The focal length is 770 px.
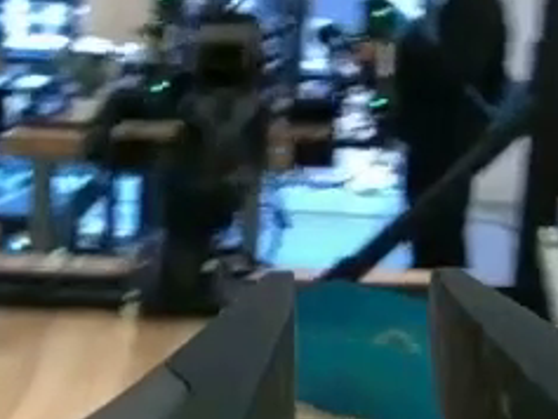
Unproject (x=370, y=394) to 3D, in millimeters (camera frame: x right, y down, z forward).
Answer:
(68, 136, 569)

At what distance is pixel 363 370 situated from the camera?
568 millimetres

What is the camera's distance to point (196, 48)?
2.156 feet

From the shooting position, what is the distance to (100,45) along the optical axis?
3106 millimetres

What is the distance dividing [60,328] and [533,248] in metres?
0.481

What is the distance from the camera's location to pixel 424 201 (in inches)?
30.07

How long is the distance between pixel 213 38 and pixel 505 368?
59.7cm

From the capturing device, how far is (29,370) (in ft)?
2.094

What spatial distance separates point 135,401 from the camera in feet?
0.226

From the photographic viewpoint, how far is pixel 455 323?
0.091 meters

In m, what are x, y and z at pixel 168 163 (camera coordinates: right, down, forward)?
(-0.090, -0.038, 0.628)

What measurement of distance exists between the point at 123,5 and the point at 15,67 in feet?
4.500

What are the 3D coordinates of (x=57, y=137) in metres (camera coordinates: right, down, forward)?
(-0.608, -0.199, 2.110)

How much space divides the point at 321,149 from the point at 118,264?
339mm

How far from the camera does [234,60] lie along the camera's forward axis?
632 millimetres

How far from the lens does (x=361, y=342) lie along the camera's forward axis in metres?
0.565
